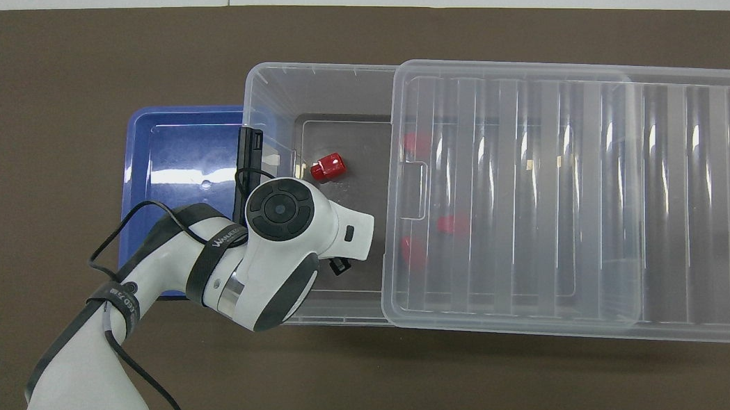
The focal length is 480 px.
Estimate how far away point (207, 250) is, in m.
0.512
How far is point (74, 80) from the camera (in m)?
0.887
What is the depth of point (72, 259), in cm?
84.8
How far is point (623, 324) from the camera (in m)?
0.657
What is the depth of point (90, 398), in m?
0.376
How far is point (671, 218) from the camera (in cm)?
67.8
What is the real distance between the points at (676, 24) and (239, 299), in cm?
88.5
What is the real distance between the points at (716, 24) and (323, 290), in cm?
87.7
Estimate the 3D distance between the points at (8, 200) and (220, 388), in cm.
51.9
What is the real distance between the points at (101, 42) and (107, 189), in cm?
27.8
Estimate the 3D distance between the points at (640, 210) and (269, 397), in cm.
67.3
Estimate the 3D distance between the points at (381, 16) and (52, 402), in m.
0.758
